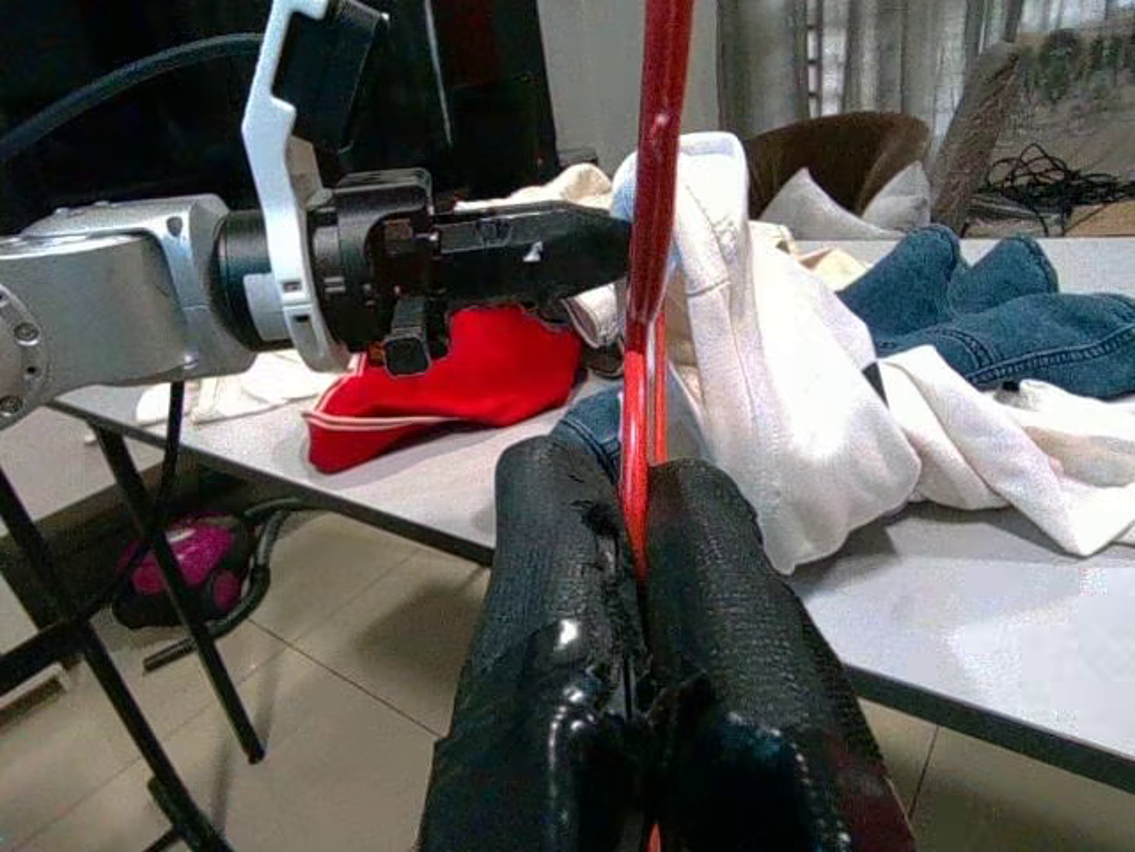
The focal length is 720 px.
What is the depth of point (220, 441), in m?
0.582
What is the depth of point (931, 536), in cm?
32.0
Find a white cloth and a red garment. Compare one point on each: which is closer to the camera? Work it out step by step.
White cloth: pixel (770, 354), depth ≈ 27.1 cm
Red garment: pixel (506, 371), depth ≈ 52.9 cm
Comparison: 27.1 < 52.9
Closer: white cloth
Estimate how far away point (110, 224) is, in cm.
23.7
